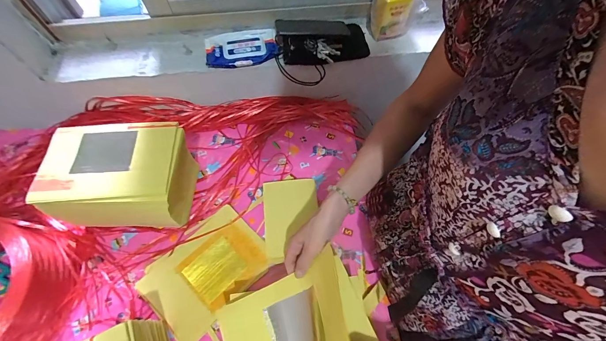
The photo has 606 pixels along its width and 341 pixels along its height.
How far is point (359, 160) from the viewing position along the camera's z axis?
0.442 metres

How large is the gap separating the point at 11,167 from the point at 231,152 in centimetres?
51.4

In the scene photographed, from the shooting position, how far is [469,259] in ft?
0.856

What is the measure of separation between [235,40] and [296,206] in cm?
41.7

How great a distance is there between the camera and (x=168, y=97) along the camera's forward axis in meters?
0.723

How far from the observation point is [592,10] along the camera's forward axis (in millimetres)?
159

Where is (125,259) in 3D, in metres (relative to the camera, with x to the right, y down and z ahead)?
(-0.371, 0.185, 0.589)

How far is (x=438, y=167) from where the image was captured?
0.275 m

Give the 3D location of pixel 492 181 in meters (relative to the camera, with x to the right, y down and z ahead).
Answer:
(0.146, 0.009, 0.216)

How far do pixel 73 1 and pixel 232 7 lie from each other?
49.8 cm

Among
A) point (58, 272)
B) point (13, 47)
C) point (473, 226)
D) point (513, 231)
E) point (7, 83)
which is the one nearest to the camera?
point (513, 231)

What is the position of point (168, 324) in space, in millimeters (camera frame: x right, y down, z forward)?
(-253, 290, 529)

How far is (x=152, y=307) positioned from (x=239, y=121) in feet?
1.468

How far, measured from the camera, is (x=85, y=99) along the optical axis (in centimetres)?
70.5

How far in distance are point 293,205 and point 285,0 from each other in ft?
1.491

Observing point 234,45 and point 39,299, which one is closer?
point 39,299

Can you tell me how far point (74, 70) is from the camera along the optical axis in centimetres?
67.0

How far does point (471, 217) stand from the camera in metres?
0.245

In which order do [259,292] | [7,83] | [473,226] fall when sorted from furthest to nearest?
[7,83], [259,292], [473,226]

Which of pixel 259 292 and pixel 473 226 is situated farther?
pixel 259 292

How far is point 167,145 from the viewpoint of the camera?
0.555 metres

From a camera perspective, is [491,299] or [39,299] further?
[39,299]

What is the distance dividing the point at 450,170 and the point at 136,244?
24.75 inches
